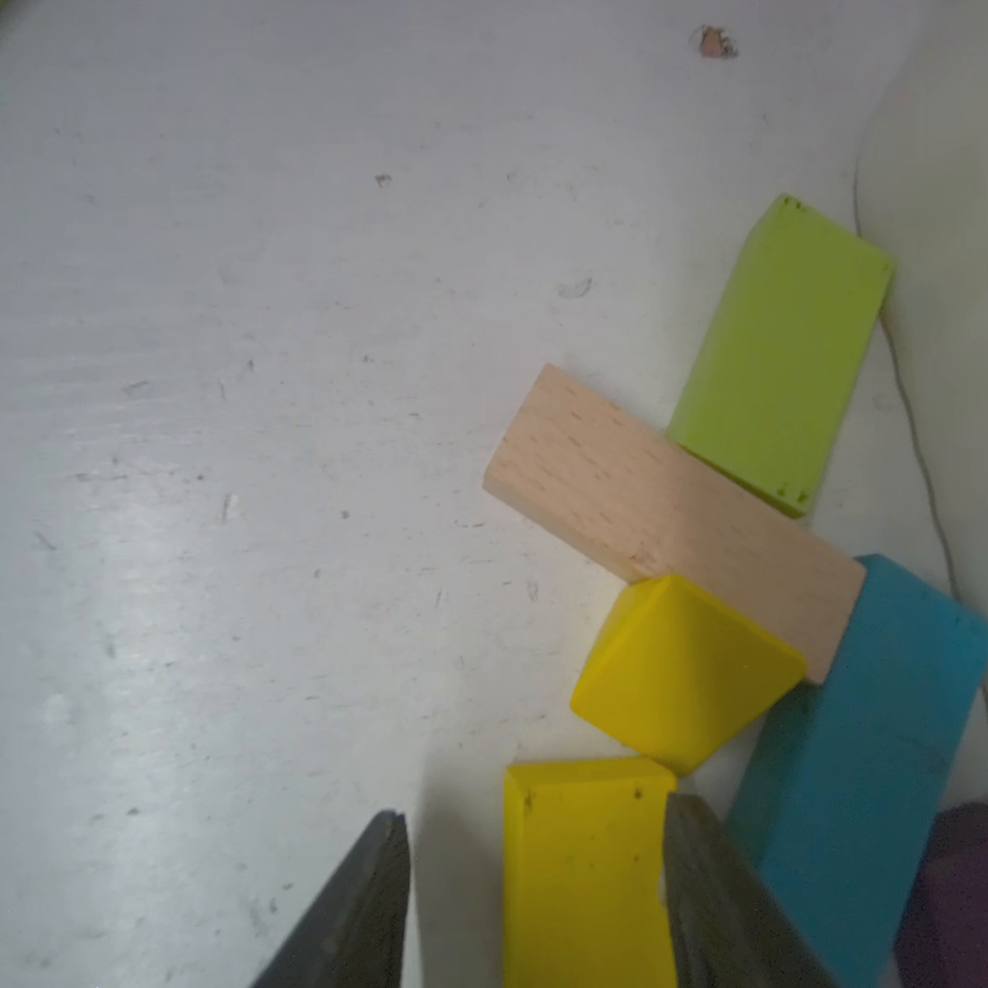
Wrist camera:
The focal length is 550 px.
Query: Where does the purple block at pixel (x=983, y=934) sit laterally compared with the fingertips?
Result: 8.1 centimeters right
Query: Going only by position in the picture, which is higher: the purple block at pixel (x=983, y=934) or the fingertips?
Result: the fingertips
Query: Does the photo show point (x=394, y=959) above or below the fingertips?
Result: below
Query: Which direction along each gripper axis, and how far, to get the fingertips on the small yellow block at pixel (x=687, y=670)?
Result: 2.9 centimeters right / 2.0 centimeters up / 1.5 centimeters forward
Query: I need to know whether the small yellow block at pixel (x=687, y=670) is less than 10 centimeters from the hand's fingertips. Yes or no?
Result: yes
